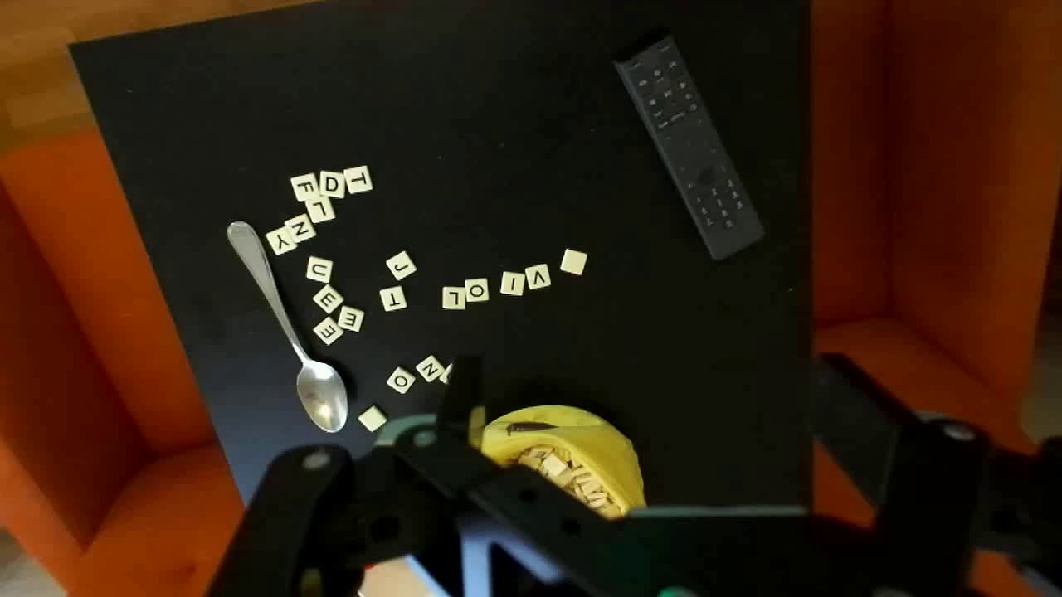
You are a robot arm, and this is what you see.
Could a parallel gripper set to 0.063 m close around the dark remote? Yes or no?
Yes
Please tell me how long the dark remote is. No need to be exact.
0.17 m
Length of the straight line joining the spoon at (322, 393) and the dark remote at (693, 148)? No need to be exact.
0.37 m
